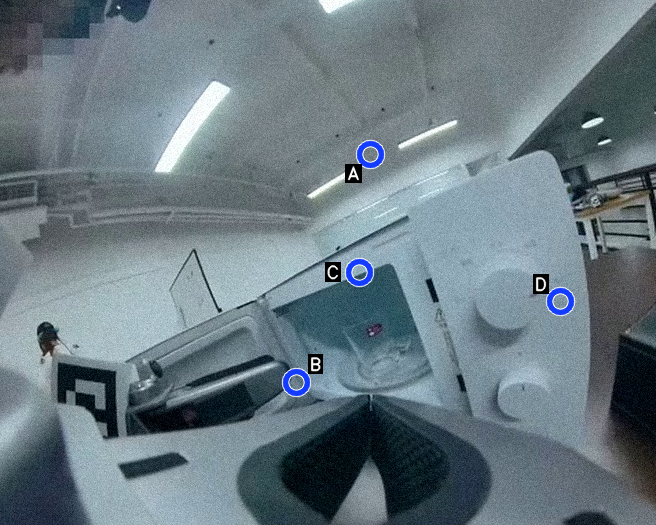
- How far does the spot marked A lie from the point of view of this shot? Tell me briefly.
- 515.5 cm from the camera.
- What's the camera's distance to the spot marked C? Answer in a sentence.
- The camera is 21.9 cm from the spot marked C.
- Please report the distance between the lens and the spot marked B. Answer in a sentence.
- It's about 37.7 cm away.
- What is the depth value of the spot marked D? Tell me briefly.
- 7.2 cm from the camera.
